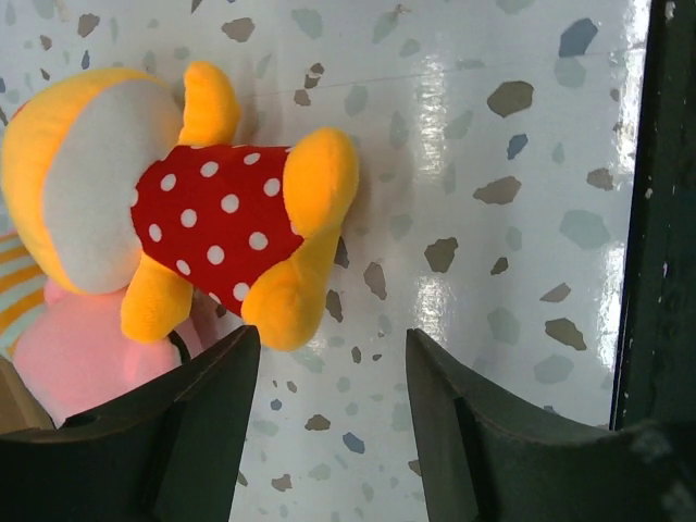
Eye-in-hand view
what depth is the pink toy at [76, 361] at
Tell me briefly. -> The pink toy at [76, 361] lies at roughly 21.2 cm from the camera.
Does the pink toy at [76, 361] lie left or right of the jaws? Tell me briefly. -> The pink toy at [76, 361] is positioned to the gripper's left.
